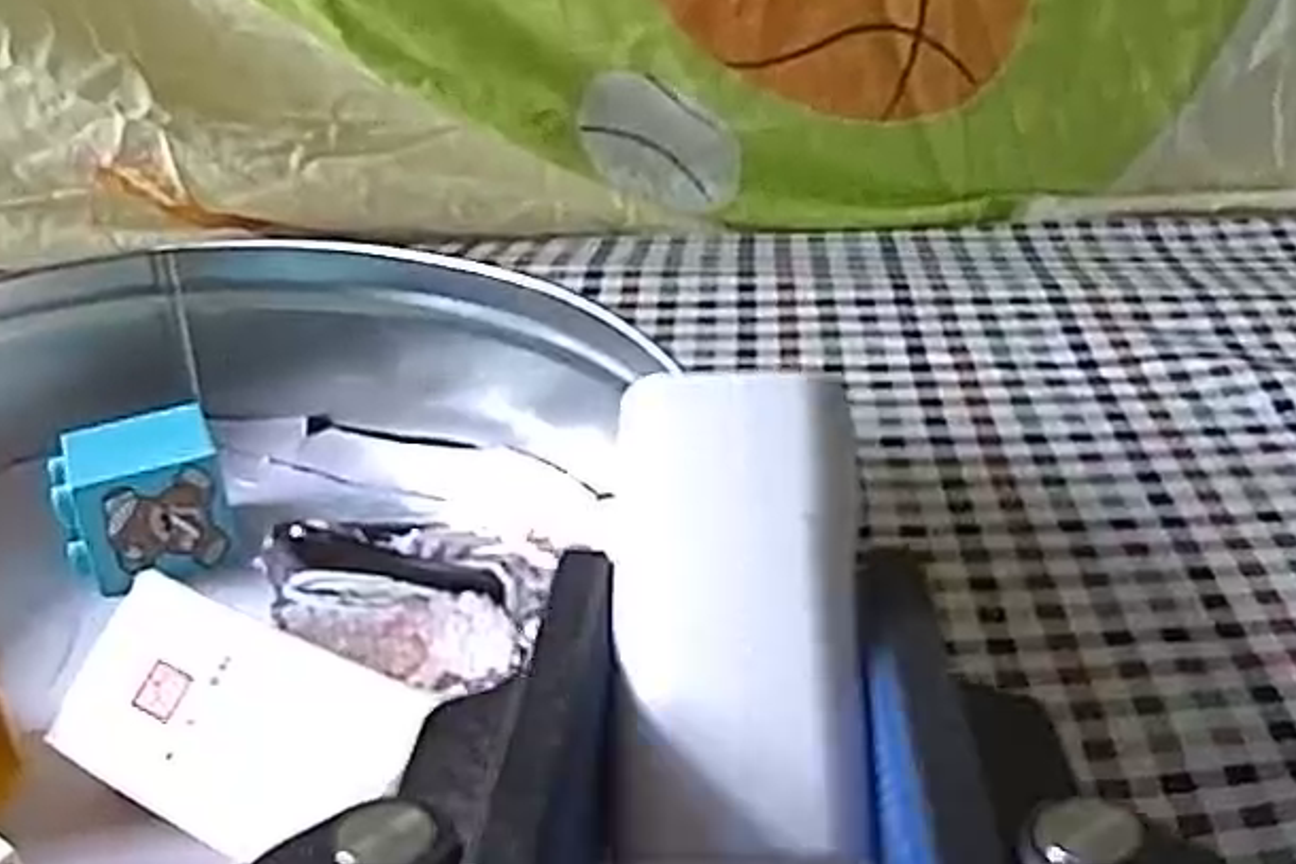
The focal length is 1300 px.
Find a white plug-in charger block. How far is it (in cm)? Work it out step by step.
Pixel: (731, 529)
Endpoints: (616, 668), (858, 665)
Span in the image = sqrt((858 - 616)^2 + (668 - 665)^2) = 242 px
Real span ≈ 2.0 cm
Distance = focal length * real span / span in the image = 1300 * 2.0 / 242 = 10.7 cm
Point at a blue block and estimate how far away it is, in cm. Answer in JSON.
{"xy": [141, 499], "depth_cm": 28.1}
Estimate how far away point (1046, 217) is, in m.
0.528
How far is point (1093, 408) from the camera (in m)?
0.385
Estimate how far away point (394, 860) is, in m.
0.075
